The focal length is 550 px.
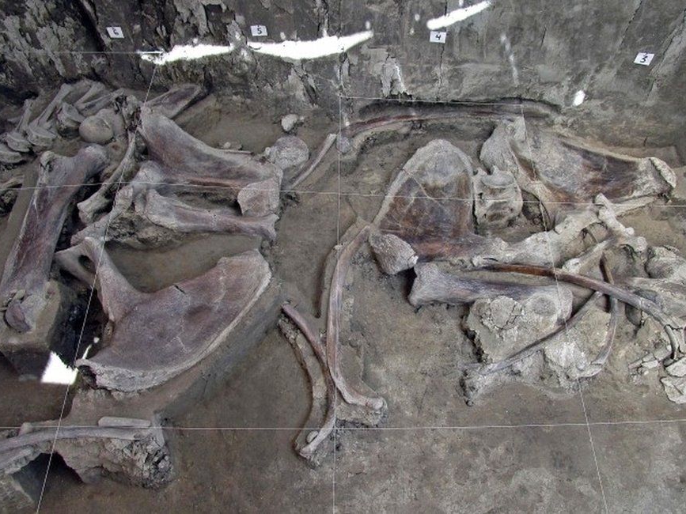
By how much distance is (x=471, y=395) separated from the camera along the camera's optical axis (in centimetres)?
353

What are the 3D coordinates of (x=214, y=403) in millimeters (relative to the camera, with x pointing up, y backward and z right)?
(-933, -3495, -814)

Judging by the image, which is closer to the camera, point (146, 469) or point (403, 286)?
point (146, 469)

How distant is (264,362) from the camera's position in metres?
3.61

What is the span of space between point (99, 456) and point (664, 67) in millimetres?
5069

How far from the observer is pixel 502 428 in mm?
3439

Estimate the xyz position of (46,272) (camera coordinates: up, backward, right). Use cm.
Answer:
(-11, -375, -202)

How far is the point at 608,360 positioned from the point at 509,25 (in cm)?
269

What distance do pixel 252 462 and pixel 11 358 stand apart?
1724 mm

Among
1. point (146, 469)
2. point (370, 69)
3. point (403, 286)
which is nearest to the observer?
point (146, 469)

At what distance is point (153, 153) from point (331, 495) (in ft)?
9.38

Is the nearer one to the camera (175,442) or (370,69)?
(175,442)

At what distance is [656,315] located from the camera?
365 centimetres

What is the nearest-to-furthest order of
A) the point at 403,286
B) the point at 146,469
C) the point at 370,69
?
1. the point at 146,469
2. the point at 403,286
3. the point at 370,69

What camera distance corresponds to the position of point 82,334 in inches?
146

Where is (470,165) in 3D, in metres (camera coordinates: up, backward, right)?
(0.71, -4.28, 0.99)

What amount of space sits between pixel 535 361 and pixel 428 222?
1.24m

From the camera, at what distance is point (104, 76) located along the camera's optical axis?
522cm

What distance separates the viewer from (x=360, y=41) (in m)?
4.55

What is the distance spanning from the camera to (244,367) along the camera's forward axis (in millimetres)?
3625

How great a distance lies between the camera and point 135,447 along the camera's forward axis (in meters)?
3.17

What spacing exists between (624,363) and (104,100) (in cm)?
480

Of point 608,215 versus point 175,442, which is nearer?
point 175,442
